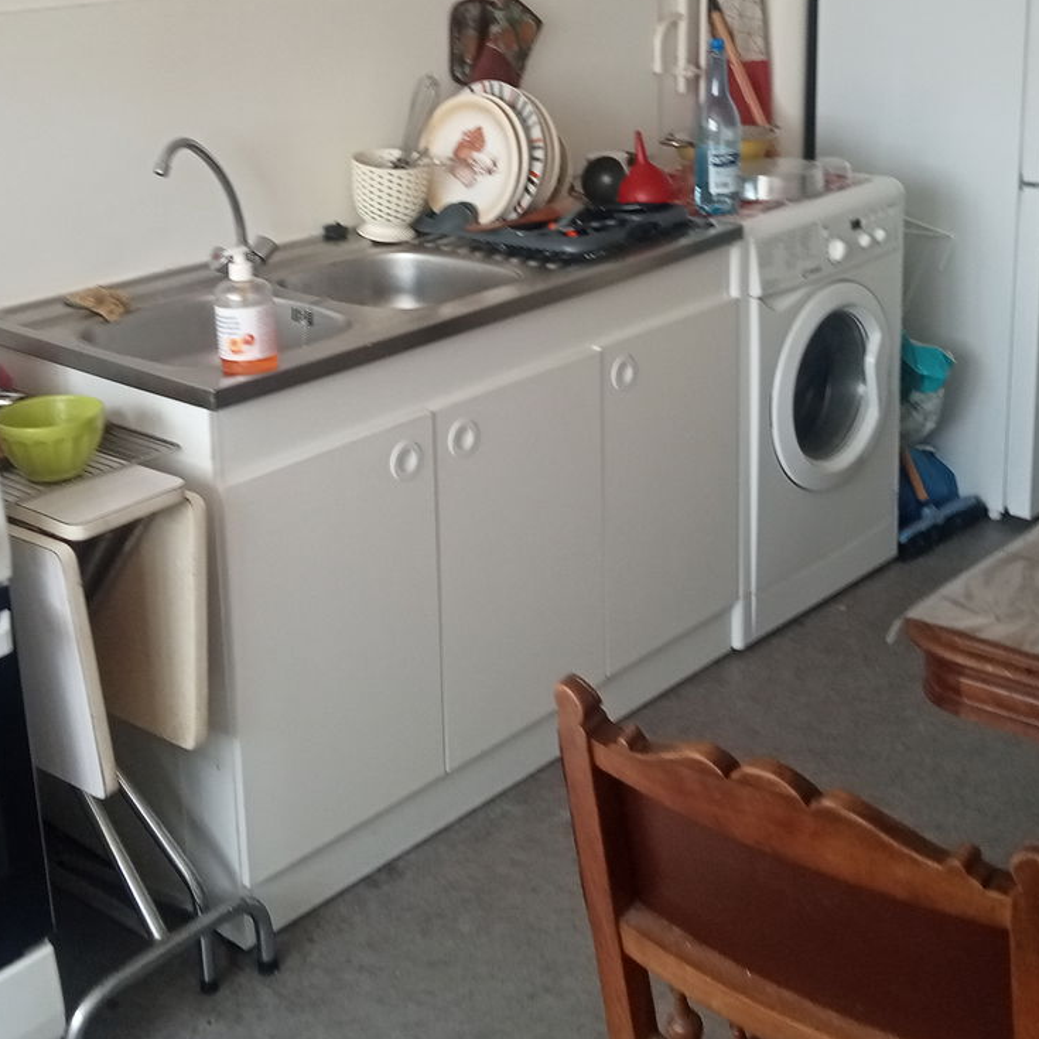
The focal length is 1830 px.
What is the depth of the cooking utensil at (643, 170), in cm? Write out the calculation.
Edge pixels: (639, 132), (639, 205)
Physical size ≈ 13.5 cm
Apparent size = 205 − 132 = 73 px
Depth = focal length × physical size ÷ apparent size = 1830 × 13.5 ÷ 73 = 338.4 cm
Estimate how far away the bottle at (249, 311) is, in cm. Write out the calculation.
Edge pixels: (238, 246), (250, 375)
Physical size ≈ 17.9 cm
Apparent size = √((250 − 238)² + (375 − 246)²) = 130 px
Depth = focal length × physical size ÷ apparent size = 1830 × 17.9 ÷ 130 = 252.0 cm
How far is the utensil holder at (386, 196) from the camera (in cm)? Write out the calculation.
Edge pixels: (390, 148), (390, 244)
Physical size ≈ 17.3 cm
Apparent size = 244 − 148 = 96 px
Depth = focal length × physical size ÷ apparent size = 1830 × 17.3 ÷ 96 = 329.8 cm
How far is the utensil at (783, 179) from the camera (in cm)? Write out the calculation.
Edge pixels: (740, 182), (825, 183)
Physical size ≈ 16.6 cm
Apparent size = √((825 − 740)² + (183 − 182)²) = 85 px
Depth = focal length × physical size ÷ apparent size = 1830 × 16.6 ÷ 85 = 357.4 cm
